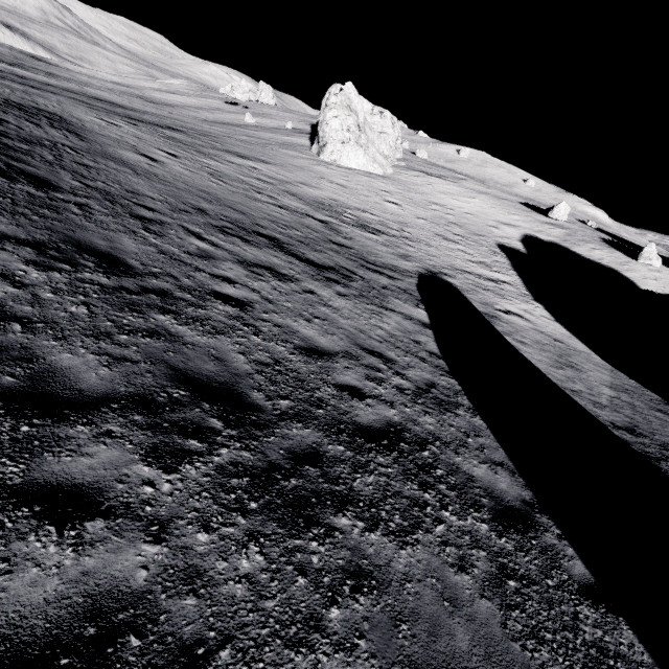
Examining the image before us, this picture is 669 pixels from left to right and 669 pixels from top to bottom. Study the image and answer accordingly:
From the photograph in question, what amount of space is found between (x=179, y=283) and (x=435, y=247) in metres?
18.5

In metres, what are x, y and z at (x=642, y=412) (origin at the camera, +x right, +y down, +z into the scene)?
(10.34, 2.62, 11.23)

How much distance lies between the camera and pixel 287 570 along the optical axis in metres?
2.84

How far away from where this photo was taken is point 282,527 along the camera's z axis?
10.4 ft

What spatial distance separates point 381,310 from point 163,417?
771cm

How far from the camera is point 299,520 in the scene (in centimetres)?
331

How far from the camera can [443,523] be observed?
4.08 meters

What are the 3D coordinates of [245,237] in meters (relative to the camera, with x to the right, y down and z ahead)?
(-2.94, -3.18, 11.01)

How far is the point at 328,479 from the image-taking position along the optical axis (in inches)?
155

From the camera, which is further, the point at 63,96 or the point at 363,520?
the point at 63,96

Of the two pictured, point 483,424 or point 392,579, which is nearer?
point 392,579

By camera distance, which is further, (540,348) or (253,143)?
(253,143)

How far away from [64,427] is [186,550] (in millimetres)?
1660

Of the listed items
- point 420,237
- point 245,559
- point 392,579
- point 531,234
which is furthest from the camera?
point 531,234

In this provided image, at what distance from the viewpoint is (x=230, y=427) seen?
4023 millimetres

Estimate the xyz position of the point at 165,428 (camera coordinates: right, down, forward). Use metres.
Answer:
(-1.82, 1.01, 3.61)

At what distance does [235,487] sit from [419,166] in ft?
156

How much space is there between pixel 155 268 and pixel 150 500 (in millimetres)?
5203

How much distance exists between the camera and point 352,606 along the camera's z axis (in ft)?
9.18

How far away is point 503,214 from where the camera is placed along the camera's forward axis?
32.7m

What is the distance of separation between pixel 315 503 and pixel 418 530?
1.27 m

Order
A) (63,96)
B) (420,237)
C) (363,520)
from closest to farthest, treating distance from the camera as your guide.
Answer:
1. (363,520)
2. (420,237)
3. (63,96)

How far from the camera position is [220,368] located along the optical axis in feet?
16.2
